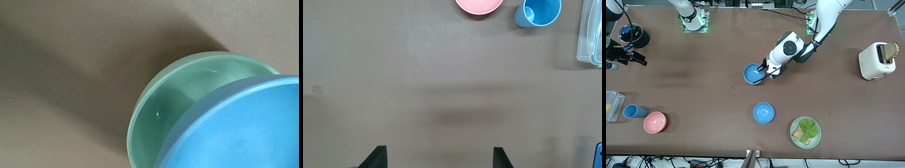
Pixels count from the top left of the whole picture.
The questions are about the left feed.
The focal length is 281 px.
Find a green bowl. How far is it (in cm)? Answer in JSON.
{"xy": [176, 106], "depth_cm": 24.3}
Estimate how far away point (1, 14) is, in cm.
20.0
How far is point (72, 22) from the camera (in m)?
0.21
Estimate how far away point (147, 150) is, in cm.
22.3
